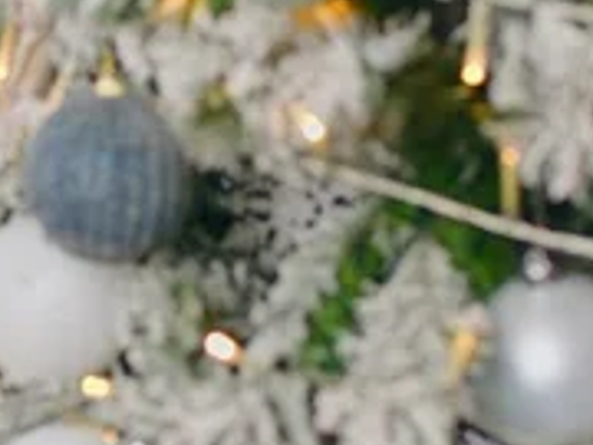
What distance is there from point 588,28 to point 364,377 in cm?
16

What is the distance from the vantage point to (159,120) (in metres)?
0.94

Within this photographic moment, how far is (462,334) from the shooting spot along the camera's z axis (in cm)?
90

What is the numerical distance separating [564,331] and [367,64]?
134 mm

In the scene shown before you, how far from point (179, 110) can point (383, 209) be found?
0.31ft

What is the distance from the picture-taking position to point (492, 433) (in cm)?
94

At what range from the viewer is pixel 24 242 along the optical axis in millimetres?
985

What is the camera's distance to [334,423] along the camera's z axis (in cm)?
91

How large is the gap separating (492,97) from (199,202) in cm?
17

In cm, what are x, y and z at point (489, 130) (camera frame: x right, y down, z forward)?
(8, -4, 91)

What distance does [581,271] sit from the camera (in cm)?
96

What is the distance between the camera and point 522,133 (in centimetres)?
90

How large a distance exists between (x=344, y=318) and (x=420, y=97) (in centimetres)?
10

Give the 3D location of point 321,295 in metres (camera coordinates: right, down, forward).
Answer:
(0.01, 0.03, 0.94)

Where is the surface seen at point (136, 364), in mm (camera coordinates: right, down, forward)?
(-68, 61, 966)

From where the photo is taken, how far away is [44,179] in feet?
3.08

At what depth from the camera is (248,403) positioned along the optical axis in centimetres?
92

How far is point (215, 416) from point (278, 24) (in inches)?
6.4
